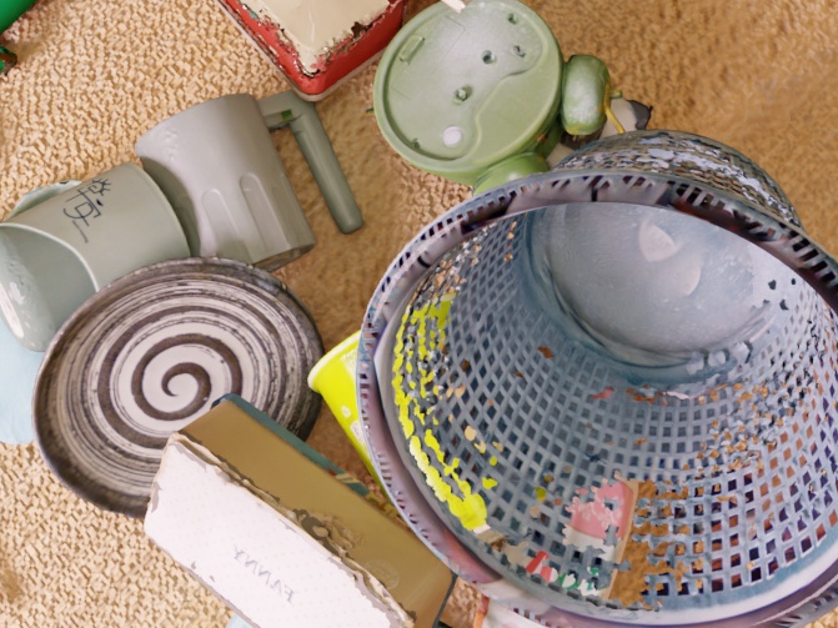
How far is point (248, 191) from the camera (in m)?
0.679
